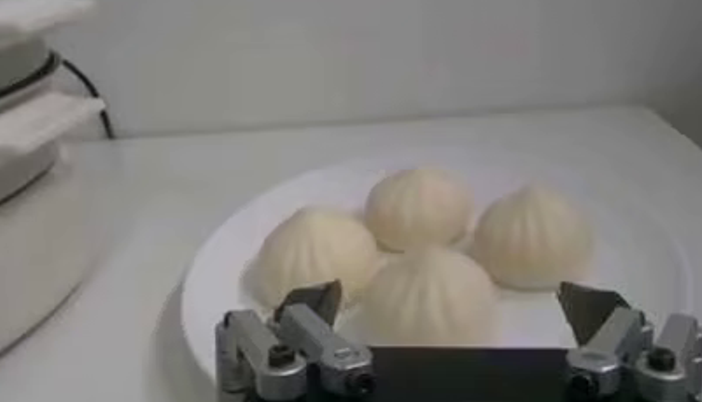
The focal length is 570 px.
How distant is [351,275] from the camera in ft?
1.184

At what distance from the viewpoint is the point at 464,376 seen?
153 millimetres

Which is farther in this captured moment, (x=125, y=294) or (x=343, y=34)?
(x=343, y=34)

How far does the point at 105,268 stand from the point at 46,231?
0.251ft

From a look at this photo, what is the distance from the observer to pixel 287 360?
0.507 feet

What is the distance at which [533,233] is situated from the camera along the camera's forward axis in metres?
0.348

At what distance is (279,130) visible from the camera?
27.13 inches

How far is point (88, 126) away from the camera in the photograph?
70.9 centimetres

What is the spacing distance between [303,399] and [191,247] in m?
0.340

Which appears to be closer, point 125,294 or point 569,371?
point 569,371

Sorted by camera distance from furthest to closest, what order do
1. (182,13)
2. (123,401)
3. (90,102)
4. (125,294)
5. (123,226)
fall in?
1. (182,13)
2. (123,226)
3. (125,294)
4. (90,102)
5. (123,401)

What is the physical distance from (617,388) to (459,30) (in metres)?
0.546

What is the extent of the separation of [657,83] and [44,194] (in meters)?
0.636

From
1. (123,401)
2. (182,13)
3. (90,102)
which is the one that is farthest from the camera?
(182,13)

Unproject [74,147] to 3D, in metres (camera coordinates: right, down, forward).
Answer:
(-0.316, -0.064, 0.704)

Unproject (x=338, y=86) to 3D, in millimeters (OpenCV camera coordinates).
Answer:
(-13, -134, 669)

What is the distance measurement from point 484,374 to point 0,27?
0.942ft

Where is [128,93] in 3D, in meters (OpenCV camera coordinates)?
(-0.253, -0.125, 0.688)

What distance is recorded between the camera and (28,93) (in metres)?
0.359

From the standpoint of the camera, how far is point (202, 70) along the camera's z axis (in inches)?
26.35

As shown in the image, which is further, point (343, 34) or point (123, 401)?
point (343, 34)

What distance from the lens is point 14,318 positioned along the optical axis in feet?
1.229

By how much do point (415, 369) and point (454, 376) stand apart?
0.036ft
